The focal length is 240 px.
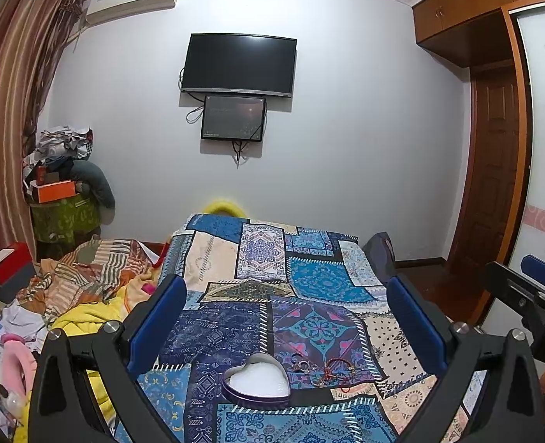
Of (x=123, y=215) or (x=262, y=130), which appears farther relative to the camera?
(x=123, y=215)

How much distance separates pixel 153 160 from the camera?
1.478 m

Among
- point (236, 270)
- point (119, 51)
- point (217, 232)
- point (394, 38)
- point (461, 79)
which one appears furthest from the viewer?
point (461, 79)

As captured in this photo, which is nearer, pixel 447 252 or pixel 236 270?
pixel 236 270

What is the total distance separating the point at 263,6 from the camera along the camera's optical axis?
47.32 inches

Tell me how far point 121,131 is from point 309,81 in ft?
4.526

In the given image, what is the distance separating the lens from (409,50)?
1363 millimetres

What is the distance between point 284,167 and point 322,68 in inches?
30.20

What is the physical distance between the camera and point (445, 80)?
145.9 cm

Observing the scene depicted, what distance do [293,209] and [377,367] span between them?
137.6cm

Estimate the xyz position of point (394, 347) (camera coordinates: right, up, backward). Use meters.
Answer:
(0.240, -0.258, -0.386)

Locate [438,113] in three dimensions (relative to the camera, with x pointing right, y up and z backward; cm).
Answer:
(142.8, 91.9, -155.1)

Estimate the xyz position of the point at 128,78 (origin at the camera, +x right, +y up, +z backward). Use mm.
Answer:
(-1069, 1010, -1268)

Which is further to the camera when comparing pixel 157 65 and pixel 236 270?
pixel 157 65

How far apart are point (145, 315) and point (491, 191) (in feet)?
7.400

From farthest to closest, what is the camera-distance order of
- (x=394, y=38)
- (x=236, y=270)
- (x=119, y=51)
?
1. (x=394, y=38)
2. (x=119, y=51)
3. (x=236, y=270)

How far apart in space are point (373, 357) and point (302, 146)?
1.401m

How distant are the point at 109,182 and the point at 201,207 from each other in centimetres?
77.1

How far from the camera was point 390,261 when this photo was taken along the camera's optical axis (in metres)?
1.585

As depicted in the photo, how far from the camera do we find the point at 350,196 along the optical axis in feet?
5.562

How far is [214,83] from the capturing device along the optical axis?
130.8 cm

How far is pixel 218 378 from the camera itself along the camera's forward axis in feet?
1.027

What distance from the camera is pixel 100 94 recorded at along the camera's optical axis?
126.5 cm
